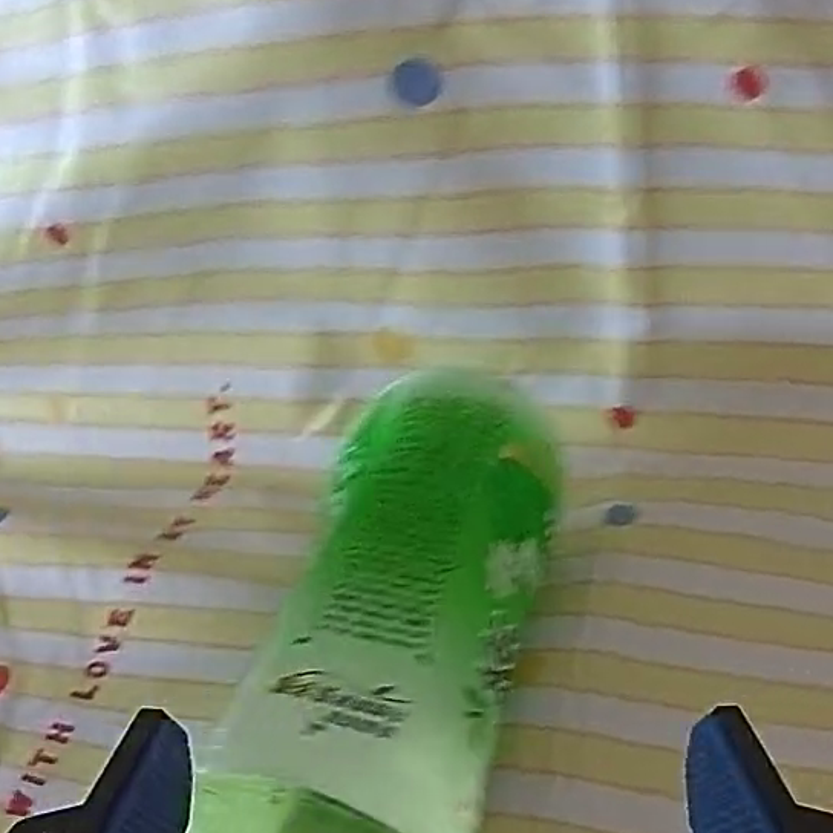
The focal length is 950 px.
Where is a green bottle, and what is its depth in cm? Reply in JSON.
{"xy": [411, 674], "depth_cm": 19.9}
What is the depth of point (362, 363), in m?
0.333
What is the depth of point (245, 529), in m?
0.327
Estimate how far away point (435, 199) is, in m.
0.285
